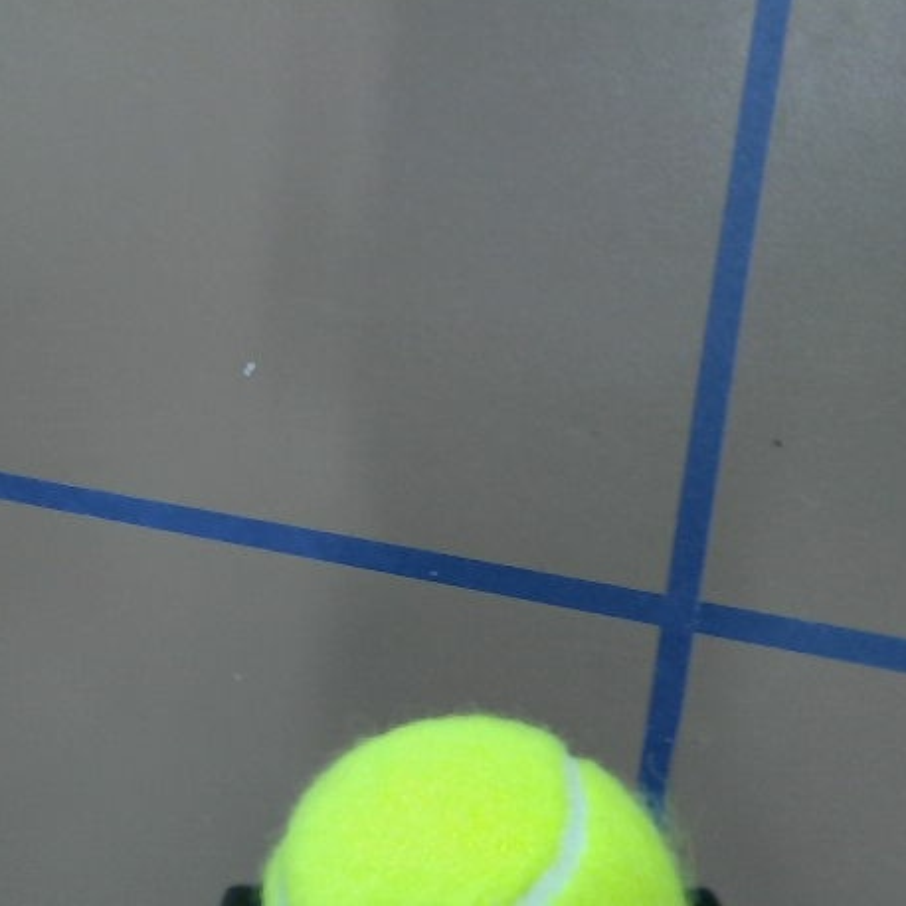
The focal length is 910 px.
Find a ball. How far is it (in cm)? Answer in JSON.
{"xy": [457, 808], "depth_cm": 13.5}
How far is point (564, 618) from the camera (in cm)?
29.6
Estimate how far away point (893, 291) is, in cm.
27.5
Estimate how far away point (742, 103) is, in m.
0.286
